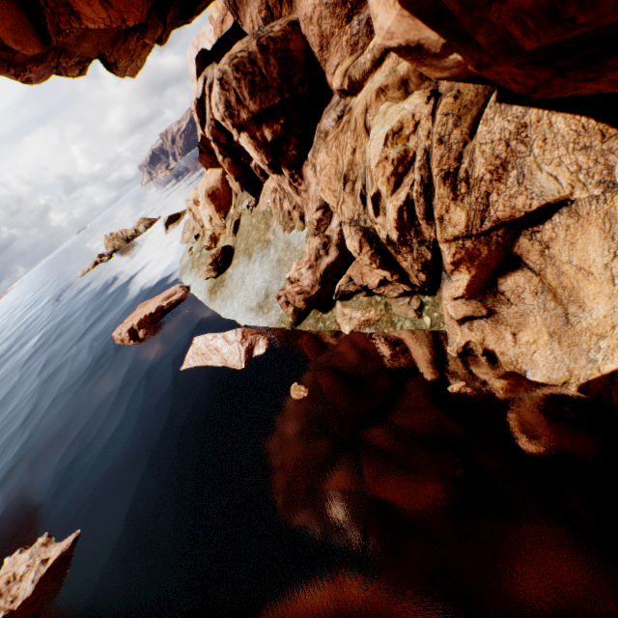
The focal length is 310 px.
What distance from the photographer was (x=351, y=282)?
7656 millimetres

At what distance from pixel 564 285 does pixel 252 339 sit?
760 cm

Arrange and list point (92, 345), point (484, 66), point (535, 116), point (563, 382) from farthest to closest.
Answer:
point (92, 345)
point (563, 382)
point (535, 116)
point (484, 66)

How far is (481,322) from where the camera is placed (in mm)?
5246

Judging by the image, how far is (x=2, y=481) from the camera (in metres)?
13.2

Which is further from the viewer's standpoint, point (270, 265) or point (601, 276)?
point (270, 265)

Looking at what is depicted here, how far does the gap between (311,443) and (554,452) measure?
4.03 meters

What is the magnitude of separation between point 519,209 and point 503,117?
1172 mm

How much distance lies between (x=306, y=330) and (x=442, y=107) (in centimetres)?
609

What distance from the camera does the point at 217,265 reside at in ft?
44.5

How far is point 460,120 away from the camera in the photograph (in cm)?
430

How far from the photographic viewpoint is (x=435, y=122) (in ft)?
14.5

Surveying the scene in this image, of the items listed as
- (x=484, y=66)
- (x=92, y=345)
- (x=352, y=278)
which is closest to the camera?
(x=484, y=66)

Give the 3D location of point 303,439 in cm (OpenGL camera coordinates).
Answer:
(-11, -277, -654)

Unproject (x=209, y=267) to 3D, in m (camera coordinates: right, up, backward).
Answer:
(-4.51, 1.85, -13.95)

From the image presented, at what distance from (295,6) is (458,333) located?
7263 millimetres

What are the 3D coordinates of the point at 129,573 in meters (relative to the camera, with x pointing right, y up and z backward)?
(-3.84, -5.67, -6.63)

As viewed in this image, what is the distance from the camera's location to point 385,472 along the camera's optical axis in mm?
5234

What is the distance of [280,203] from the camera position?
413 inches

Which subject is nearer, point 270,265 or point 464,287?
point 464,287

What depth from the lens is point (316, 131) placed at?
6.84m

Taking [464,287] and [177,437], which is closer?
[464,287]

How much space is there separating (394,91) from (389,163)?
1250mm
